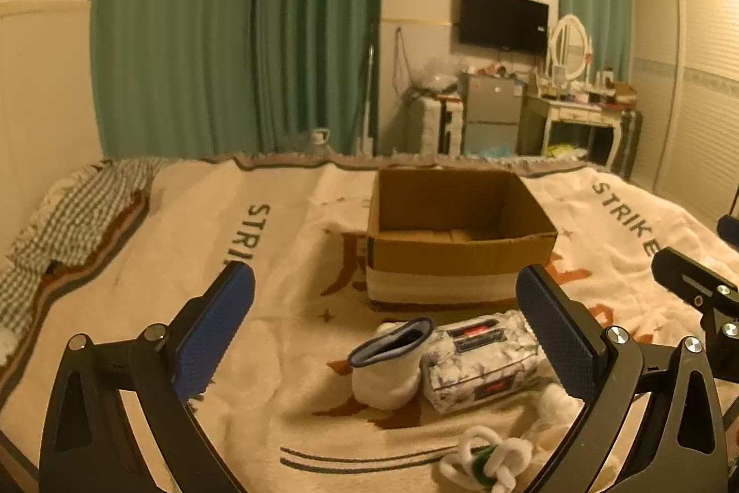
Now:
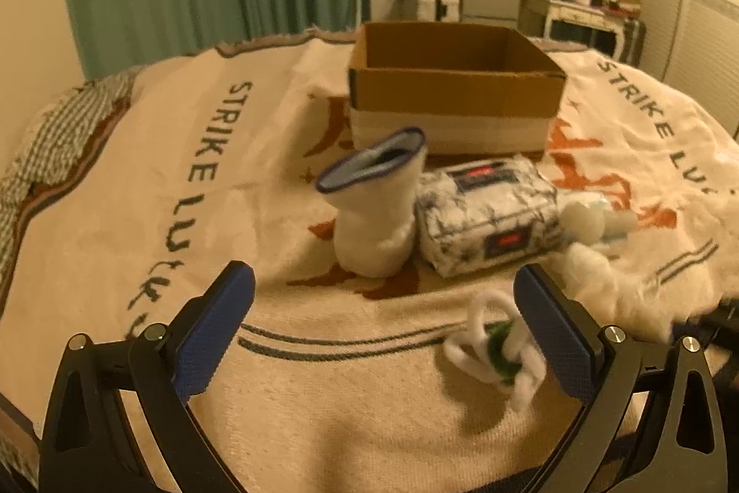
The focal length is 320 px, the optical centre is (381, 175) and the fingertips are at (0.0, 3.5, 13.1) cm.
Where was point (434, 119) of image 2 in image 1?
[438, 280]
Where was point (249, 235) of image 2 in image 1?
[272, 364]
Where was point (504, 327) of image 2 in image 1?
[485, 453]
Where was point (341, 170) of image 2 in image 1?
[366, 349]
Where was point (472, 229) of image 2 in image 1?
[465, 382]
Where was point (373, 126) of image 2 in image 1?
[386, 284]
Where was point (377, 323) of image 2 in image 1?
[386, 447]
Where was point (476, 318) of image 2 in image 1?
[465, 445]
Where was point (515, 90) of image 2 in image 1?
[511, 252]
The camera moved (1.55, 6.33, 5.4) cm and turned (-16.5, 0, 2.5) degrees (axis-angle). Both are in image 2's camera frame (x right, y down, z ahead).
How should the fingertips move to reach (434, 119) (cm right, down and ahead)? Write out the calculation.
In image 1: (438, 280)
Lens distortion: too large to triangulate
Depth ≈ 29.3 cm
Right of the camera = (x - centre x) × depth / focal length = (434 - 381) × 29.3 / 320 = 4.9 cm
Down from the camera = (y - centre y) × depth / focal length = (119 - 175) × 29.3 / 320 = -5.1 cm
Offset = (right, down, depth) - fingertips = (4.9, -5.1, 29.3) - (0.0, 3.5, 13.1) = (4.9, -8.6, 16.2) cm
Is that point where the fingertips would close? no
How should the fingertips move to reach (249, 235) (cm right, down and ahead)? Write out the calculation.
In image 1: (272, 364)
Lens distortion: too large to triangulate
Depth ≈ 28.1 cm
Right of the camera ≈ -12.6 cm
Down from the camera ≈ 5.7 cm
Offset = (right, down, depth) - fingertips = (-12.6, 5.7, 28.1) - (0.0, 3.5, 13.1) = (-12.6, 2.2, 15.0) cm
Is that point where the fingertips would close? no
